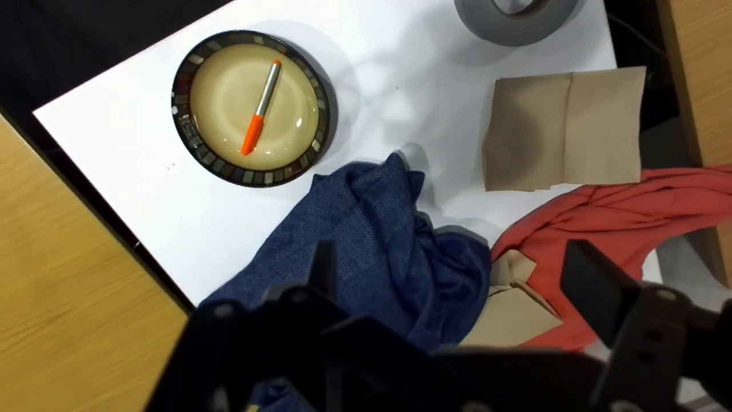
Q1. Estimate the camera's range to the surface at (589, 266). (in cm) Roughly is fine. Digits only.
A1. 14

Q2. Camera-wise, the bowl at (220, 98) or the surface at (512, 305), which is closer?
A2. bowl at (220, 98)

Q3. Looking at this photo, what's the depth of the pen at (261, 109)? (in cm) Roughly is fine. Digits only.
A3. 58

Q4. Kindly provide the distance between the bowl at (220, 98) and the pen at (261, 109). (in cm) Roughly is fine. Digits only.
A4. 6

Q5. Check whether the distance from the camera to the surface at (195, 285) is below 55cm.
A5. No

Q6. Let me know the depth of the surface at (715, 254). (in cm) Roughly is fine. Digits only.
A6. 76

